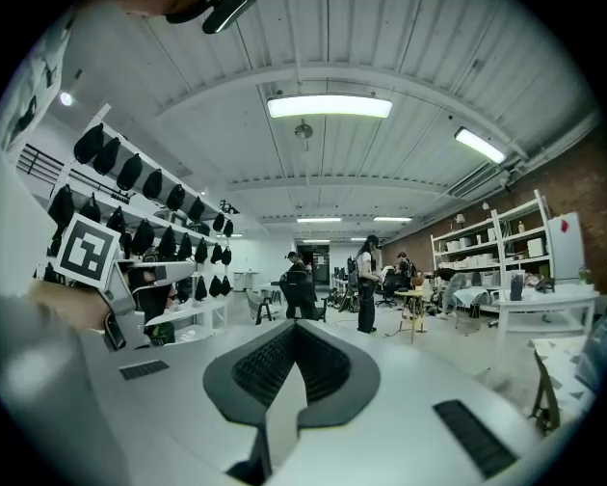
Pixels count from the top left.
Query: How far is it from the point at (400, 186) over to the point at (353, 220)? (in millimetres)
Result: 1926 mm
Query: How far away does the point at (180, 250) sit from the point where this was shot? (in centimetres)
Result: 109.0 cm
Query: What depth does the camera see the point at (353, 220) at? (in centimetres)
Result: 444.3 cm
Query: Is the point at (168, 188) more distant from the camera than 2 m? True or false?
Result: False
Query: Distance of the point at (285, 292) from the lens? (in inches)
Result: 76.4 in
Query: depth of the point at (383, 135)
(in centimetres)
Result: 168.0 cm
